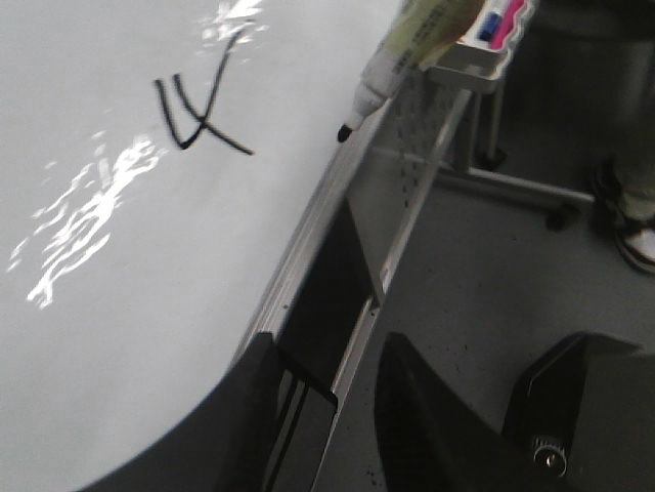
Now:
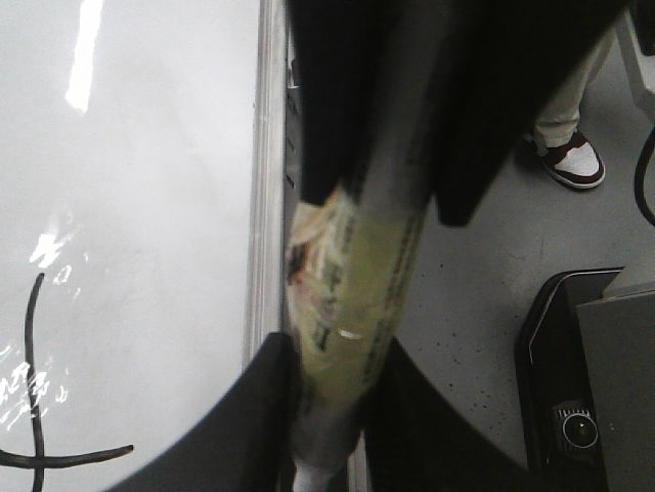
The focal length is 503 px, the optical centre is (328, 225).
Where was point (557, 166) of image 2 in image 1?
[628, 241]
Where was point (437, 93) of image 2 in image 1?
moved
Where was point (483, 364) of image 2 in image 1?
[481, 383]
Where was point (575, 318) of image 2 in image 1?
[585, 368]
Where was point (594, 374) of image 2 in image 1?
[581, 420]
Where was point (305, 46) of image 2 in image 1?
moved
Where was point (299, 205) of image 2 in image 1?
moved
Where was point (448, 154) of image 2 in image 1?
moved
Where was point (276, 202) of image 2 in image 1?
hidden
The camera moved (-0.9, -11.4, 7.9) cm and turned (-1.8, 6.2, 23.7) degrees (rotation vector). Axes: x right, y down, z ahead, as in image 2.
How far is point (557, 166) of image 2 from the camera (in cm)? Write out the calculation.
Match in image 1: (628, 241)
Lens distortion: small
With the camera's turn undone = (628, 241) rotated by (1.8, -6.2, -23.7) degrees = (540, 120)
Parallax in y = 120 − 166 = -46 px
Pixels from centre = 120 − 225 = -105 px
Depth = (focal length × move down − pixels from centre × move ahead) ÷ parallax = (503 × (-11.4) − (-105) × 7.9) ÷ (-46) = (-5734.2 − (-829.5)) ÷ (-46) = -4904.7 ÷ (-46) = 106.6 cm
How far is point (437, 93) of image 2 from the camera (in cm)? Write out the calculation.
Match in image 1: it moved, so can't triangulate
Estimated depth ≈ 6.9 cm
